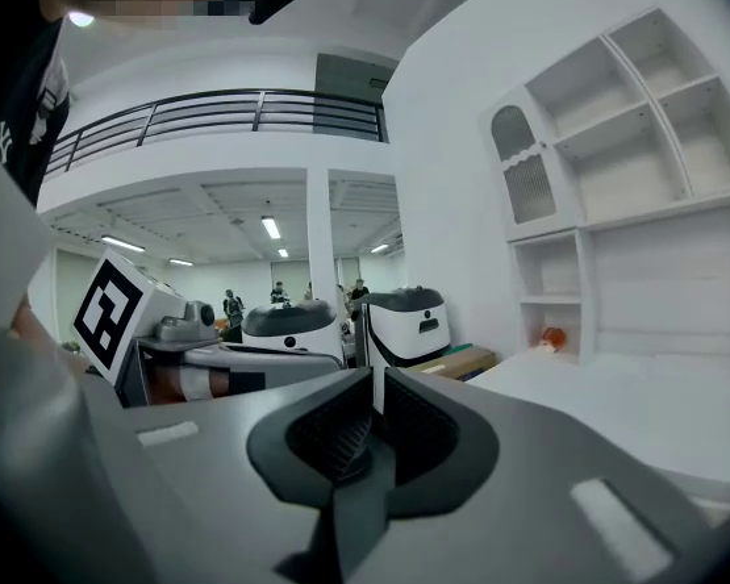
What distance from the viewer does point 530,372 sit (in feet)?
1.834

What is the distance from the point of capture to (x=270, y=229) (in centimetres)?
336.5

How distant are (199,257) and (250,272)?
60.39 inches

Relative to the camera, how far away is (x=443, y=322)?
129.3cm

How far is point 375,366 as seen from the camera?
1.282 m

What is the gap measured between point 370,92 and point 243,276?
18.224ft

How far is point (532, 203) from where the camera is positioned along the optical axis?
55.8 centimetres

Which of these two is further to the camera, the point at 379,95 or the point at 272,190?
the point at 379,95

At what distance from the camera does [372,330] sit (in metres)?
1.326

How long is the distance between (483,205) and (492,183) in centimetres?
14.6

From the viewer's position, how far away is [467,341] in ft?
4.284

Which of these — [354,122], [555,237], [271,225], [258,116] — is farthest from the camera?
[271,225]

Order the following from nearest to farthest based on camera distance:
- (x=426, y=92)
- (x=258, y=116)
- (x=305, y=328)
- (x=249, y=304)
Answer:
(x=305, y=328)
(x=426, y=92)
(x=258, y=116)
(x=249, y=304)

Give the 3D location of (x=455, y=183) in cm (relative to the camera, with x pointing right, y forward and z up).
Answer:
(63.7, 119.5, 76.3)

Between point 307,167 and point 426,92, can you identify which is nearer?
point 426,92

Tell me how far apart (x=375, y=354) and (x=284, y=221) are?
3.303 m

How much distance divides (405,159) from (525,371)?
2.039 m

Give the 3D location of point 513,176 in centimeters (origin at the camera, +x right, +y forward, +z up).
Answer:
(60.0, 60.0, 45.9)

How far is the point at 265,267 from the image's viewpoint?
5312 millimetres

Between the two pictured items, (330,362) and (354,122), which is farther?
(354,122)

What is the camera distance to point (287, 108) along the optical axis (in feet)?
5.865

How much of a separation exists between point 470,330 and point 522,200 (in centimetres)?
93.5

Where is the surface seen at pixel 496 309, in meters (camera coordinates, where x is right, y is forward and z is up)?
(0.780, 1.046, -0.119)
